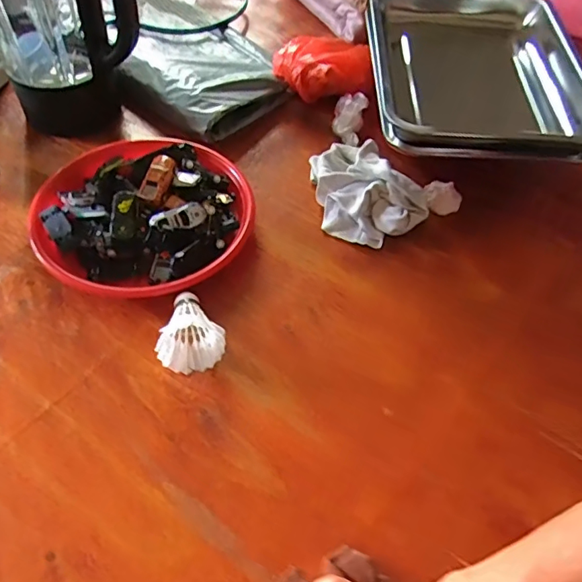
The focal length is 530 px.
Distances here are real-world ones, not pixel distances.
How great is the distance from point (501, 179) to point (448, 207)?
10.4 cm

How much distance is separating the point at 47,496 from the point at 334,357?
0.29 meters

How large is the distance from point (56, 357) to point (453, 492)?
402 mm

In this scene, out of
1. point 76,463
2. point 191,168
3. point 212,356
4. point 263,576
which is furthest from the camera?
point 191,168

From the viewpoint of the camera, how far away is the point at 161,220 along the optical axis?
0.58 meters

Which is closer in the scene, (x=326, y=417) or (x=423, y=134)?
(x=326, y=417)

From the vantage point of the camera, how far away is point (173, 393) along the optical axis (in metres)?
0.51

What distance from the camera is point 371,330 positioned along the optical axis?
1.855ft

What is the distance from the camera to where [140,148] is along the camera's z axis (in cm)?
67.9

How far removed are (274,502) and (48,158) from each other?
21.27 inches

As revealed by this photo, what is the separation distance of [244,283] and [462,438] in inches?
11.10

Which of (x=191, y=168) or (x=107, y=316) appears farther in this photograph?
(x=191, y=168)

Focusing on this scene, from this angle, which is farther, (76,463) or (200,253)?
(200,253)

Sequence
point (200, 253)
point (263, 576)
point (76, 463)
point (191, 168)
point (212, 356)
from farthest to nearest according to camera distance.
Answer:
point (191, 168) → point (200, 253) → point (212, 356) → point (76, 463) → point (263, 576)

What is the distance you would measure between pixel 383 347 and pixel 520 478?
175mm

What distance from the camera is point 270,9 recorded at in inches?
38.56

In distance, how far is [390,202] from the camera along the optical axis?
2.085ft

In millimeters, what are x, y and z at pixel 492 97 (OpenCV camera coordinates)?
(345, -331, 900)

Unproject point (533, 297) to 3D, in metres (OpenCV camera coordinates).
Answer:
(0.278, 0.007, 0.603)

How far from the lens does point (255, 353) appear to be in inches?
21.41

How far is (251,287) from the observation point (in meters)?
0.60

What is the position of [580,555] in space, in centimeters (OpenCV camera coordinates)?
(17.2, 15.8, 31.3)

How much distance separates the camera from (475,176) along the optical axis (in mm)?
720
